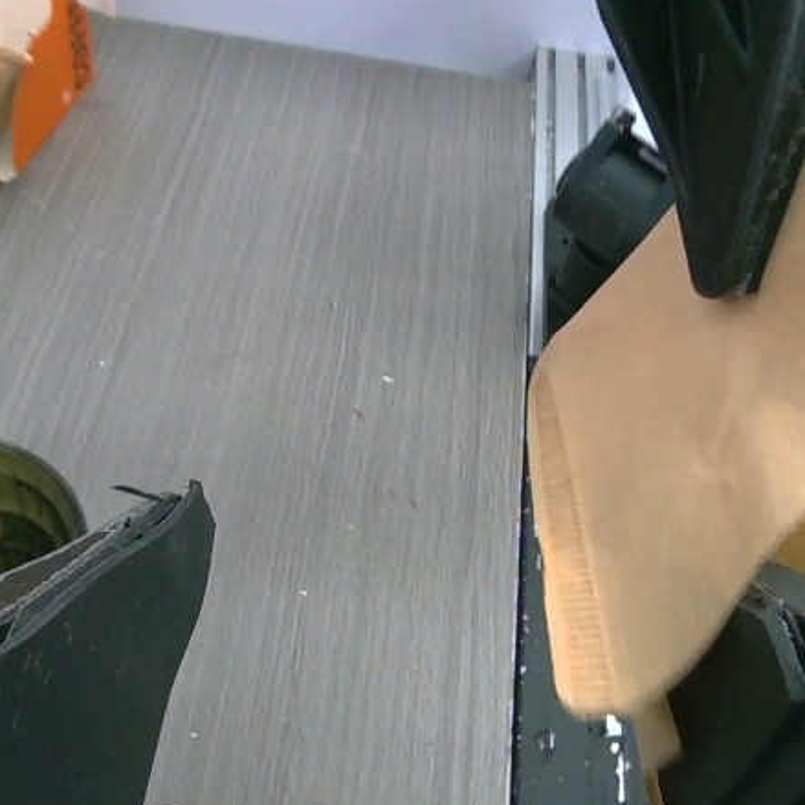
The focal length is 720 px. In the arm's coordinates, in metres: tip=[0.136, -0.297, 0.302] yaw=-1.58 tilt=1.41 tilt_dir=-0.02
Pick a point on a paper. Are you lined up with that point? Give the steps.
Paper: pixel (699, 424)
Where the gripper would land if lowered straight down: (372, 722)
Offset right in the image ~ 0.042 m
Offset up in the image ~ -0.004 m
Image right, in the arm's axes = (cos(yaw), sin(yaw)) = (cos(-1.58), sin(-1.58)) = (-0.009, -1.000)
Image up, in the arm's axes = (-sin(yaw), cos(yaw)) = (1.000, -0.009)
Move = offset right * image right + offset up * image up = 0.042 * (-0.009, -1.000) + (-0.004) * (1.000, -0.009) = (-0.004, -0.042) m
Goal = tip + move = (0.136, -0.297) + (-0.004, -0.042) = (0.132, -0.339) m
Length of the move = sqrt((-0.004)**2 + (-0.042)**2) = 0.042 m
Lined up (within 0.02 m)? 0.042 >= 0.02, so no
